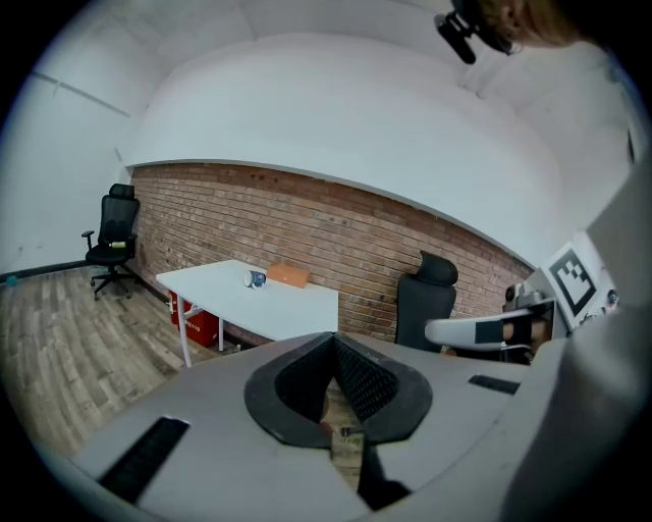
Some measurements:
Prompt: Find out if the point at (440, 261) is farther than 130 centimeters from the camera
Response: Nope.

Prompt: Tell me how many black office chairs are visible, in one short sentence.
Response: There are two black office chairs visible.

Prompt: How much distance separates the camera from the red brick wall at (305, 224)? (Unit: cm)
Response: 96.9

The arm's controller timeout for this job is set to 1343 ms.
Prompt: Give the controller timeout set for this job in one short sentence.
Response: The controller timeout is 1343 ms.

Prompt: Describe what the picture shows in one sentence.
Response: A wide-angle wrist-camera view shows a room with a brick and white wall, a white table holding a few items, black office chairs, a wood-look floor and a dark gripper in the foreground.

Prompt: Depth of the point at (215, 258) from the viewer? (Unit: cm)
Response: 103.4

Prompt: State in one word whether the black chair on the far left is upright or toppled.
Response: Upright.

